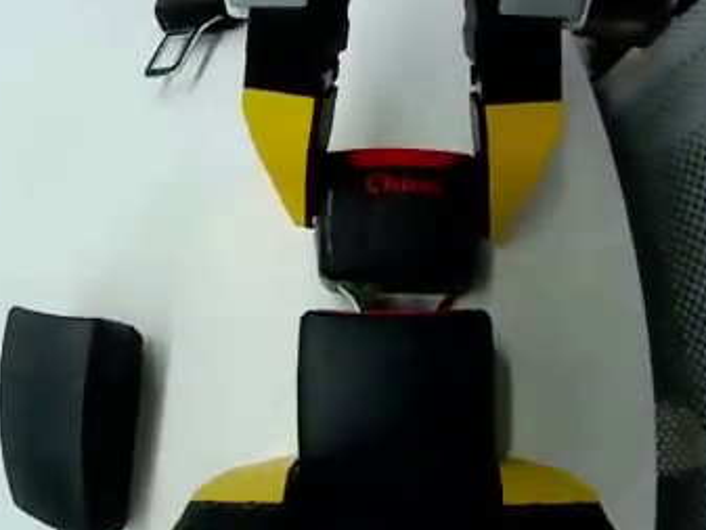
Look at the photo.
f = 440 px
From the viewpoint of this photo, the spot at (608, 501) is 11.0 centimeters away.
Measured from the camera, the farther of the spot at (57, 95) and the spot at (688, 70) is the spot at (57, 95).
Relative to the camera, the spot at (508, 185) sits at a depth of 12.3 centimeters.
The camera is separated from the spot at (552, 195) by 14.6 centimeters.
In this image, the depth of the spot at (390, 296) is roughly 13.5 centimeters.
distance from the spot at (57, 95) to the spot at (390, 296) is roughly 20.4 centimeters
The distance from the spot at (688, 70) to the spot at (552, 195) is 8.2 centimeters.
